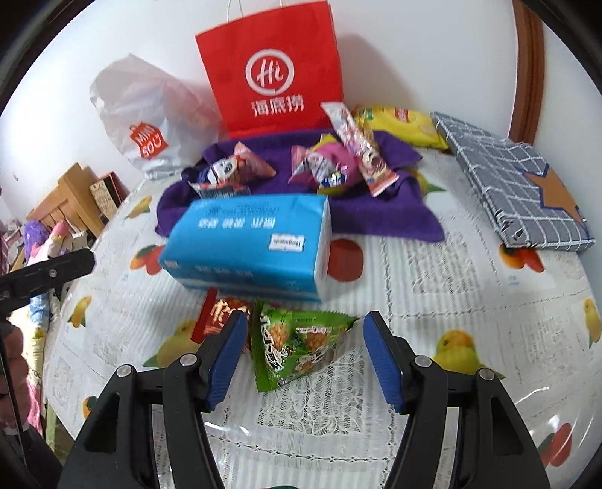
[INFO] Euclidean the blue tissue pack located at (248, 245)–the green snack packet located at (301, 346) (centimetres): 8.7
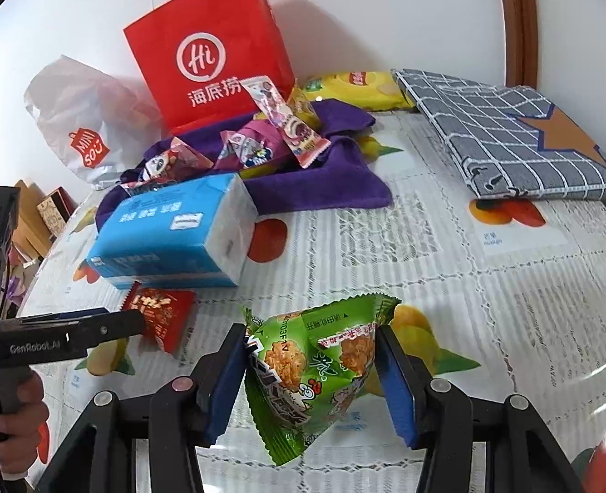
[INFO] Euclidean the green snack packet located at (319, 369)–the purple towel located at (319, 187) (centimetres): 18.3
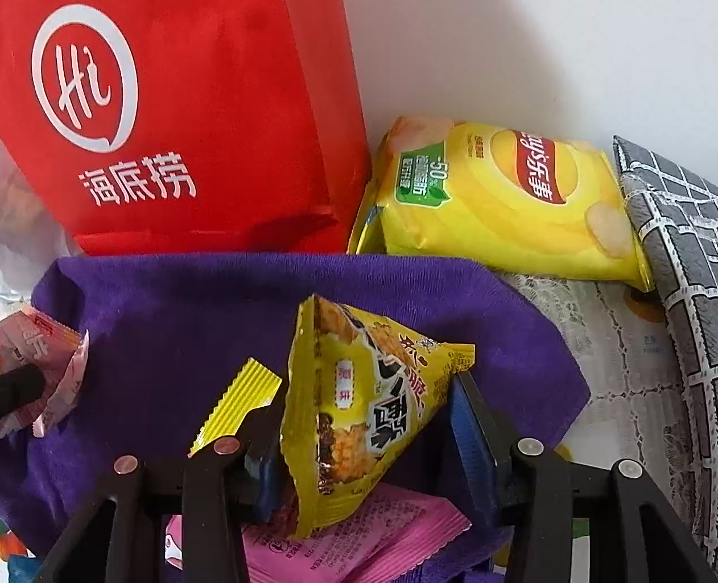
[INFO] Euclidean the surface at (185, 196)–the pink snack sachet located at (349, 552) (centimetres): 16.7
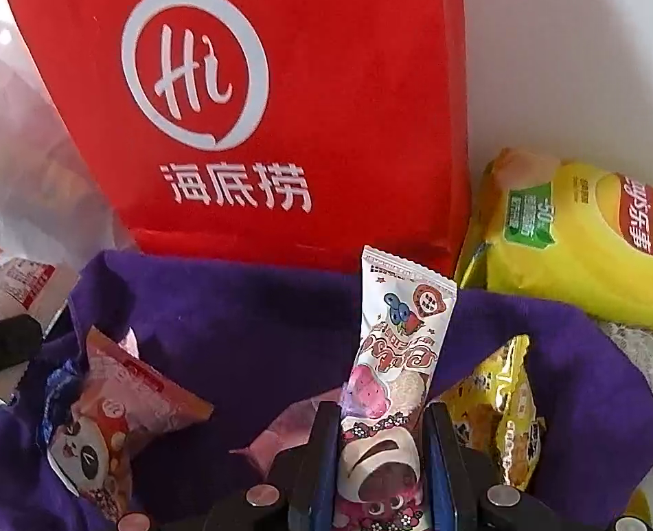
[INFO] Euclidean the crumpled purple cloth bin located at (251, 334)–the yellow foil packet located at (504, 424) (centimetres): 16.5
